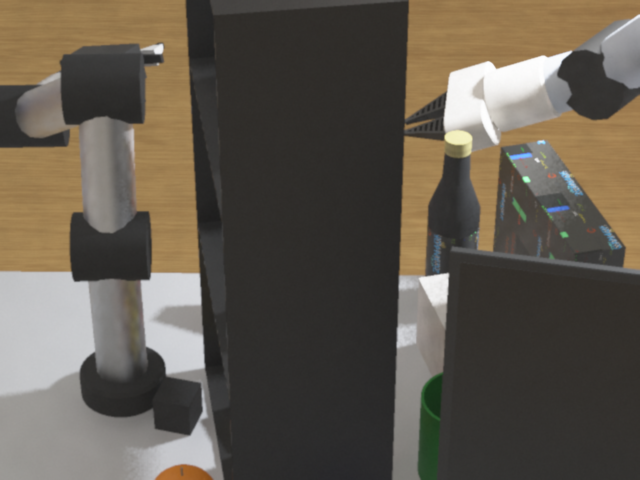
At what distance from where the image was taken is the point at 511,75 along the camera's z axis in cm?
187.2

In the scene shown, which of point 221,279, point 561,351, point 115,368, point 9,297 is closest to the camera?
point 561,351

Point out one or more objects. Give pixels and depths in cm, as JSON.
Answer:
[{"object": "bottle", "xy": [452, 207], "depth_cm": 184.0}]

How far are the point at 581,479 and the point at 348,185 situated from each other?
0.320 meters

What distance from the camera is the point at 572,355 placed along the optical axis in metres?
1.317

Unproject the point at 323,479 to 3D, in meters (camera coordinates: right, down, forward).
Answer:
(0.003, 0.229, 1.562)

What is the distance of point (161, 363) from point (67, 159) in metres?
2.049

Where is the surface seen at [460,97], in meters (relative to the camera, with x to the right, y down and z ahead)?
(0.164, -0.166, 1.905)

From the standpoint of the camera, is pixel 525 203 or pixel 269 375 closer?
pixel 269 375

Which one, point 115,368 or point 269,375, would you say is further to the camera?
point 115,368

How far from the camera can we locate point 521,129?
12.766 feet

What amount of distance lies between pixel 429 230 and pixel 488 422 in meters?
0.525

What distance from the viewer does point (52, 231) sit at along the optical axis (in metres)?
3.540

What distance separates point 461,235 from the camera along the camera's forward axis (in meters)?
1.856

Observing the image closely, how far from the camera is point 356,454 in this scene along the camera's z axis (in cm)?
155.1

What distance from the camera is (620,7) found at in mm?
4413

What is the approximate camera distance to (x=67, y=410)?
70.40 inches

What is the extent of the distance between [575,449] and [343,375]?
23.4 centimetres
